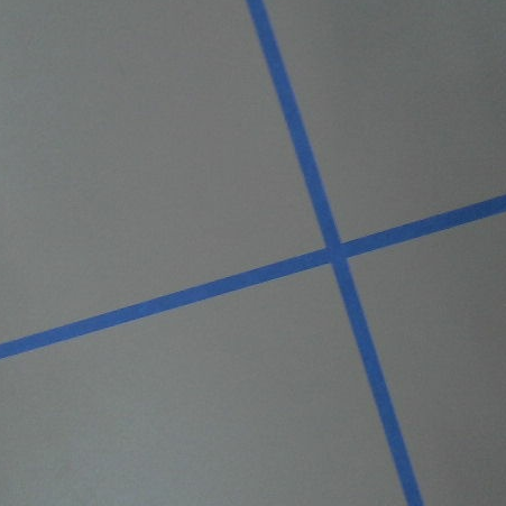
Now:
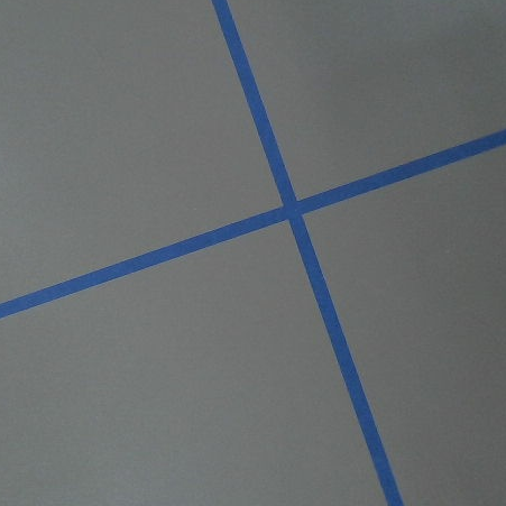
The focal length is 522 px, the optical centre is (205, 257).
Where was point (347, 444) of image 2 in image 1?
[380, 498]
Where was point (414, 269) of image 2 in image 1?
[466, 322]
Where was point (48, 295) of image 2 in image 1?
[70, 332]
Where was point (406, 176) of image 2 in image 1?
[465, 220]
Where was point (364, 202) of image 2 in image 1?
[415, 247]
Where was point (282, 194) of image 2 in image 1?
[325, 235]
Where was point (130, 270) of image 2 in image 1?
[157, 310]
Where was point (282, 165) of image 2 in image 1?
[326, 203]
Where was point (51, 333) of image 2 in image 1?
[73, 372]
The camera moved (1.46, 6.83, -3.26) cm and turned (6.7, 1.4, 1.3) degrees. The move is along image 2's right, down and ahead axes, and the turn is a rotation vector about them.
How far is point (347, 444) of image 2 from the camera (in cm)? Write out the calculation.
Same point in image 1: (380, 498)
Lens distortion: small
With the camera's turn undone = (380, 498) rotated by (-6.7, -1.4, -1.3) degrees = (383, 570)
Disparity in y = 570 − 444 = 126 px
Pixels from centre = 570 − 257 = 313 px
Depth = (focal length × move down − pixels from centre × move ahead) / disparity = (522 × 6.83 − 313 × (-3.26)) / 126 = (3565.26 − (-1020.38)) / 126 = 4585.64 / 126 = 36.4 cm
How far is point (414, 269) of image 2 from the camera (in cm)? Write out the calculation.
Same point in image 1: (466, 322)
Lens distortion: small
With the camera's turn undone = (466, 322) rotated by (-6.7, -1.4, -1.3) degrees = (458, 378)
Disparity in y = 378 − 269 = 109 px
Pixels from centre = 378 − 257 = 121 px
Depth = (focal length × move down − pixels from centre × move ahead) / disparity = (522 × 6.83 − 121 × (-3.26)) / 109 = (3565.26 − (-394.46)) / 109 = 3959.72 / 109 = 36.3 cm
